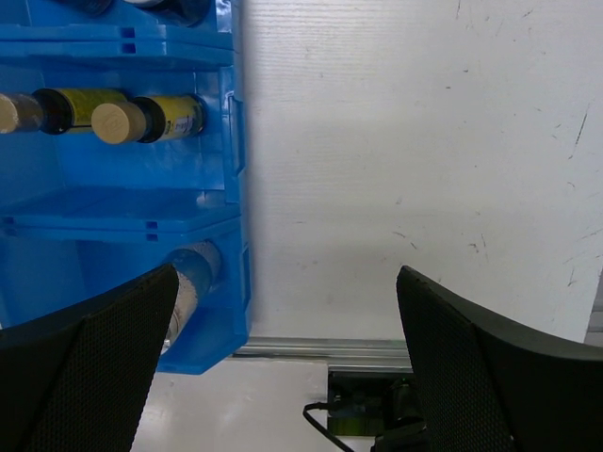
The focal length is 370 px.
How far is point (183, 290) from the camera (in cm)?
34.4
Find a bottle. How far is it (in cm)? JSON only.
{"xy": [143, 120], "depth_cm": 26.9}
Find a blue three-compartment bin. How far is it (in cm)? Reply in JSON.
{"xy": [95, 212], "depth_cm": 33.8}
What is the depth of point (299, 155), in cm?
40.1
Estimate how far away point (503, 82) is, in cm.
36.1
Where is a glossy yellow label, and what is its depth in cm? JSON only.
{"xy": [183, 110], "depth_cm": 33.3}
